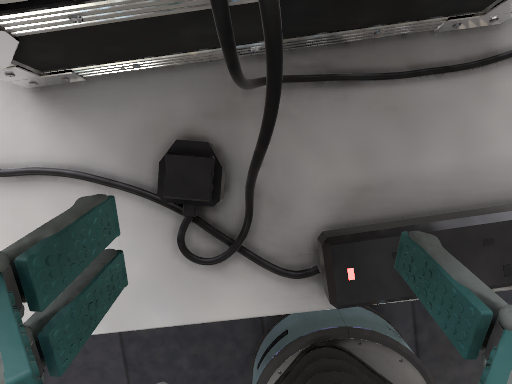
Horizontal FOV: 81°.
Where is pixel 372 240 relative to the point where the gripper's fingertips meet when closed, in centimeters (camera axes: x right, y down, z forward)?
(8.1, 1.1, 8.0)

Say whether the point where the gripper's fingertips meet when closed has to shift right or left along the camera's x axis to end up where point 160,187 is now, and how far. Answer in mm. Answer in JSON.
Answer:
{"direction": "left", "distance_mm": 74}

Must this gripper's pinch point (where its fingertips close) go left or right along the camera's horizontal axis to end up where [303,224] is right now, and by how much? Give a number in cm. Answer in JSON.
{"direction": "right", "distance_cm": 3.7}

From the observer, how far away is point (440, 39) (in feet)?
0.743

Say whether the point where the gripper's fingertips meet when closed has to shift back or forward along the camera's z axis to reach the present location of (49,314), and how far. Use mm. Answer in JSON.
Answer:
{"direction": "back", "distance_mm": 35}

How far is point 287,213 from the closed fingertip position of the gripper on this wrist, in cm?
11.4

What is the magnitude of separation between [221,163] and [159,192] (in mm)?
52

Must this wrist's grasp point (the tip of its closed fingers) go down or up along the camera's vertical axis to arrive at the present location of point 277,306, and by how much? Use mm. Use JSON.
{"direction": "down", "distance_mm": 72}

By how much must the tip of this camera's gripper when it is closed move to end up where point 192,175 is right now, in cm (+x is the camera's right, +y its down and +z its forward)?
(-4.8, -3.5, 8.7)

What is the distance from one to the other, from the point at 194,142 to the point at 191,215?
5.5cm

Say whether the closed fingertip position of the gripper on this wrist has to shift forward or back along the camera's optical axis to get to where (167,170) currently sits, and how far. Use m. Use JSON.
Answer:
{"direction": "forward", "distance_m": 0.087}

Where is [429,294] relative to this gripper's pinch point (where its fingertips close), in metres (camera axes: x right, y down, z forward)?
(0.060, 0.013, -0.026)

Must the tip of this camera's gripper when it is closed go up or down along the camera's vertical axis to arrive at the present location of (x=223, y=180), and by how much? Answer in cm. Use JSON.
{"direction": "up", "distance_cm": 3.2}

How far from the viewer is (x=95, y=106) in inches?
9.43

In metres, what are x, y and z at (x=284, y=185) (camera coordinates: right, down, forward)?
(0.023, -0.005, 0.240)

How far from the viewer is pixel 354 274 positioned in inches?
8.40

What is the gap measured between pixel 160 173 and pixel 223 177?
0.155 feet

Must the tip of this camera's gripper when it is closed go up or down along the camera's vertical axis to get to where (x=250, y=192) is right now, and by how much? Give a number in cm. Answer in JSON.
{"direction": "up", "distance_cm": 2.3}

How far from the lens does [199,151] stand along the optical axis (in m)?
0.222

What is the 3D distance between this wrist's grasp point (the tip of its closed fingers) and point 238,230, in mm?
115
